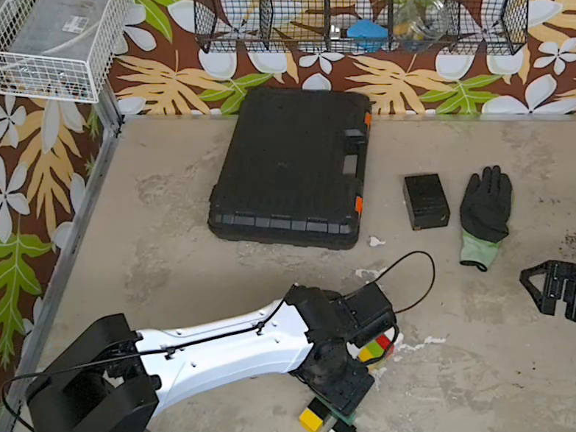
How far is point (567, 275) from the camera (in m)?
0.65
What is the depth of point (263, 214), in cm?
96.7
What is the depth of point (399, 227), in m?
1.05
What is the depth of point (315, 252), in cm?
102.2
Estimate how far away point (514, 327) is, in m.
0.93
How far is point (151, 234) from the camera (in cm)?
103.9
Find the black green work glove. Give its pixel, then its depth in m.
(485, 208), 1.059 m
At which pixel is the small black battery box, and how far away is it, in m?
(428, 209), 1.013 m
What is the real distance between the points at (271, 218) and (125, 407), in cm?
56.1
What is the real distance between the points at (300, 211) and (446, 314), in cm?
31.5
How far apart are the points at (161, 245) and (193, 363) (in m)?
0.59
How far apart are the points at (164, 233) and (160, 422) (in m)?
0.35
